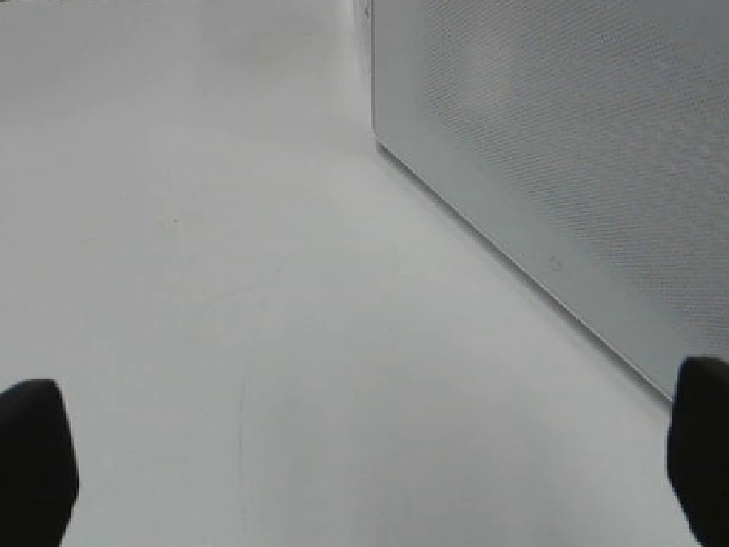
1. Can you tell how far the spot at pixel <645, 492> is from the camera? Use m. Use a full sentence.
The distance from the camera to the spot at pixel <645, 492> is 0.375 m.
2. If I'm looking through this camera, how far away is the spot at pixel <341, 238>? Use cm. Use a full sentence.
From the lens, the spot at pixel <341, 238> is about 49.4 cm away.
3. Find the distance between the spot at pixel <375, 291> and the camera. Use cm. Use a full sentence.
The camera is separated from the spot at pixel <375, 291> by 46.3 cm.
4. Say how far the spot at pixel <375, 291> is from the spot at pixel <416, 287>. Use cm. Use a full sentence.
In the real scene, the spot at pixel <375, 291> and the spot at pixel <416, 287> are separated by 2.6 cm, point to point.
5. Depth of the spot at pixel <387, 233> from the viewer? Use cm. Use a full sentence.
Relative to the camera, the spot at pixel <387, 233> sits at a depth of 49.6 cm.
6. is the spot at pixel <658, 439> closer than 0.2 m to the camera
no
